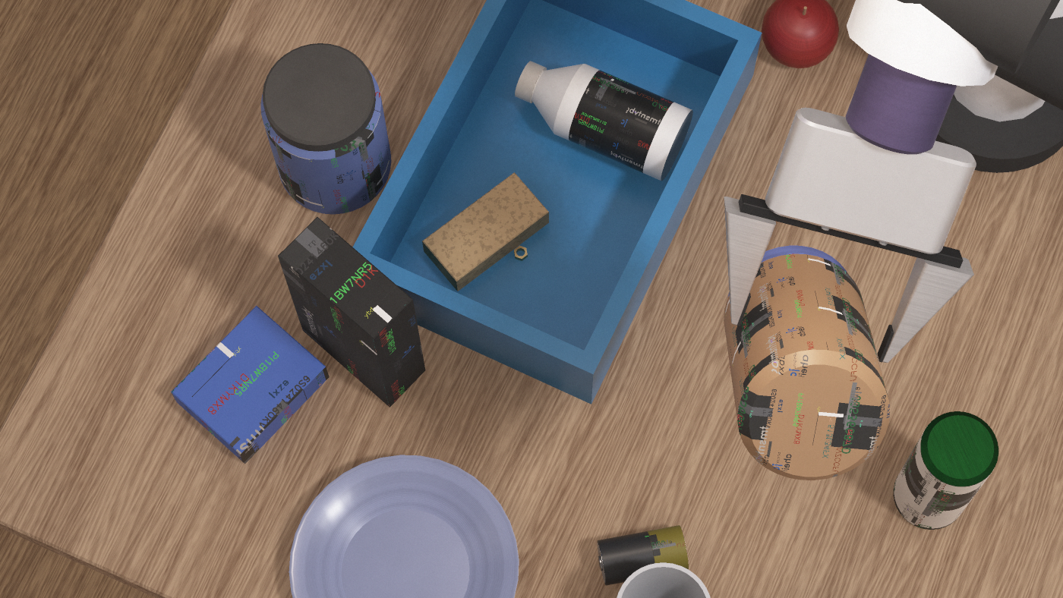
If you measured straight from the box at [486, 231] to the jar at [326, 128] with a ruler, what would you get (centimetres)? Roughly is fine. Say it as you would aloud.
sixteen centimetres

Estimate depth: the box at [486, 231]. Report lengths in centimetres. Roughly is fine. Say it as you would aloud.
one hundred sixty-five centimetres

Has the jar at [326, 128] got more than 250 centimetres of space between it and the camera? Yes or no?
no

